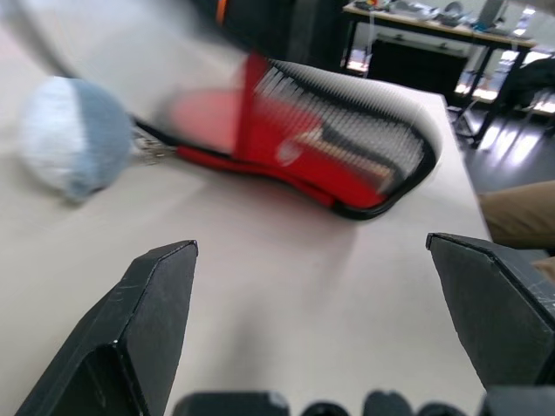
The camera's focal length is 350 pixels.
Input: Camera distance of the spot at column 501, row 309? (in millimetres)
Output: About 70 millimetres
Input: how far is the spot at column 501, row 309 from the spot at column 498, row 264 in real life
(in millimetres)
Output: About 9 millimetres
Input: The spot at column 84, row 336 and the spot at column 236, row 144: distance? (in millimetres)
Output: About 208 millimetres
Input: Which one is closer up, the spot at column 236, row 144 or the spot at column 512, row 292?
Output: The spot at column 512, row 292
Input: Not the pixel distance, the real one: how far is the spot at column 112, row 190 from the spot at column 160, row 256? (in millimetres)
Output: About 191 millimetres
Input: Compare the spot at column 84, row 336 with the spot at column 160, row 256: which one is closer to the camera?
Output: The spot at column 84, row 336
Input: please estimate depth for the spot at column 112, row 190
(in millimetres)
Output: About 247 millimetres
